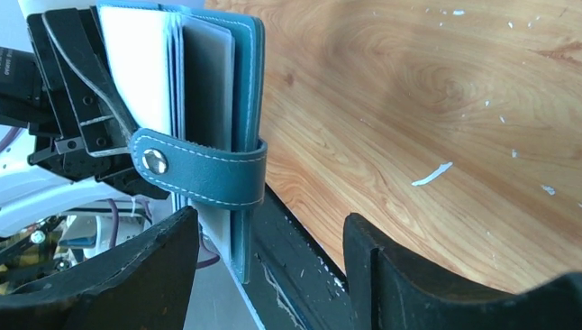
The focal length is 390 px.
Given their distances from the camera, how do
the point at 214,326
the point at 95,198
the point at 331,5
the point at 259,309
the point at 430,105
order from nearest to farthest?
the point at 430,105 → the point at 331,5 → the point at 259,309 → the point at 95,198 → the point at 214,326

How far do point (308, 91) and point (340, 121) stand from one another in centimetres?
6.2

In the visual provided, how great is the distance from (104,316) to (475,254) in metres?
0.215

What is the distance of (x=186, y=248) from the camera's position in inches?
4.98

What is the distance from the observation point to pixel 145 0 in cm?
67.6

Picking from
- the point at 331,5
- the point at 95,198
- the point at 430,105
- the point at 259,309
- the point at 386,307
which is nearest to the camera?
the point at 386,307

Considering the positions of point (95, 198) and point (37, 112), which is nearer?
point (37, 112)

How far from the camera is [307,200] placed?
1.214 ft

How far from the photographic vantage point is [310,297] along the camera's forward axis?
0.353 metres

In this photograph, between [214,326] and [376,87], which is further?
[214,326]

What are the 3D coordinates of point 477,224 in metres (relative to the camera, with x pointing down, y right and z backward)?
(0.036, 0.110, -0.229)

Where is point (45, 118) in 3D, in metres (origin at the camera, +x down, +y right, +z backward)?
(-0.041, -0.216, -0.335)

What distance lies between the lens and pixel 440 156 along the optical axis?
254mm

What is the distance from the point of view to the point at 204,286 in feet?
1.835

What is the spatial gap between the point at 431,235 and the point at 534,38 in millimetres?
130

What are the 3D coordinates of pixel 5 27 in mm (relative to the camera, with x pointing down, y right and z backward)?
(-219, -454, -605)

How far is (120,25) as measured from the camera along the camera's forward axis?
0.661ft

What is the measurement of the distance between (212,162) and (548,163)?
171mm

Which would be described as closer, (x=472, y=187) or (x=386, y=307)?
(x=386, y=307)

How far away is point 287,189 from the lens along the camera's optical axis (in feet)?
1.317

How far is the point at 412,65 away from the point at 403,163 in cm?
7.1

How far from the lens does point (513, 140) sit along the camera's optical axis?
0.707ft

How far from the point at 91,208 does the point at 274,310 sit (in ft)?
1.839
